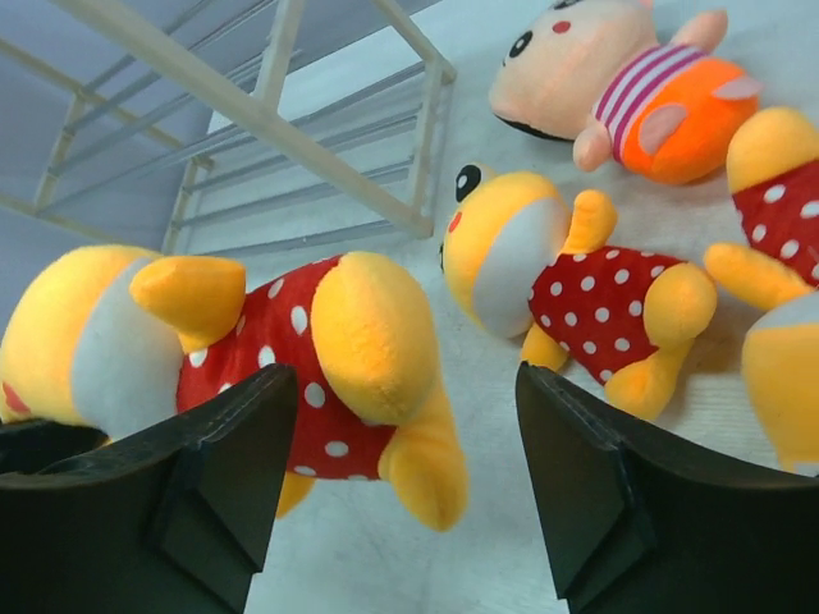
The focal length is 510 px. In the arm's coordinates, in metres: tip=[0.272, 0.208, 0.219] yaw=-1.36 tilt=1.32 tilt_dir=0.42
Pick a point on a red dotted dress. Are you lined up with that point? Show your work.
Red dotted dress: pixel (586, 299)
Spot straight below the gripper: (396, 368)
Offset right in the picture: about 0.010 m
Offset up in the picture: about 0.074 m
Picture right, in the arm's axes = (cos(yaw), sin(yaw)) = (cos(-1.36), sin(-1.36)) = (0.209, -0.978)
Picture up, in the arm's axes = (-sin(yaw), cos(yaw)) = (0.978, 0.209)
Move = offset right * picture right + offset up * picture up = 0.010 * (0.209, -0.978) + 0.074 * (0.978, 0.209) = (0.074, 0.006) m
Target = tip + move = (0.272, 0.208) + (0.074, 0.006) = (0.346, 0.214) m
Distance to move = sqrt(0.074^2 + 0.006^2) = 0.074 m
Lined up (within 0.02 m)? 0.074 >= 0.02, so no
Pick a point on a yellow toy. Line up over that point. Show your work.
Yellow toy: pixel (532, 271)
Spot straight below the gripper: (396, 368)
Offset right in the picture: about -0.020 m (measured in the arm's xy plane; from this camera angle, the point appears right of the landing spot)
Offset up in the picture: about 0.098 m
Picture right, in the arm's axes = (cos(yaw), sin(yaw)) = (cos(-1.36), sin(-1.36)) = (0.209, -0.978)
Picture up, in the arm's axes = (-sin(yaw), cos(yaw)) = (0.978, 0.209)
Move = offset right * picture right + offset up * picture up = -0.020 * (0.209, -0.978) + 0.098 * (0.978, 0.209) = (0.092, 0.040) m
Target = tip + move = (0.272, 0.208) + (0.092, 0.040) = (0.364, 0.248) m
Distance to move = sqrt(0.092^2 + 0.040^2) = 0.100 m
Lined up before moving (within 0.02 m)? 0.100 >= 0.02, so no
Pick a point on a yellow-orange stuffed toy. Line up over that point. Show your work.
Yellow-orange stuffed toy: pixel (772, 274)
Spot straight below the gripper: (396, 368)
Offset right in the picture: about 0.098 m
Offset up in the picture: about 0.065 m
Picture right, in the arm's axes = (cos(yaw), sin(yaw)) = (cos(-1.36), sin(-1.36)) = (0.209, -0.978)
Picture up, in the arm's axes = (-sin(yaw), cos(yaw)) = (0.978, 0.209)
Move = offset right * picture right + offset up * picture up = 0.098 * (0.209, -0.978) + 0.065 * (0.978, 0.209) = (0.084, -0.082) m
Target = tip + move = (0.272, 0.208) + (0.084, -0.082) = (0.356, 0.126) m
Distance to move = sqrt(0.084^2 + (-0.082)^2) = 0.117 m
Lined up before moving (within 0.02 m)? 0.117 >= 0.02, so no
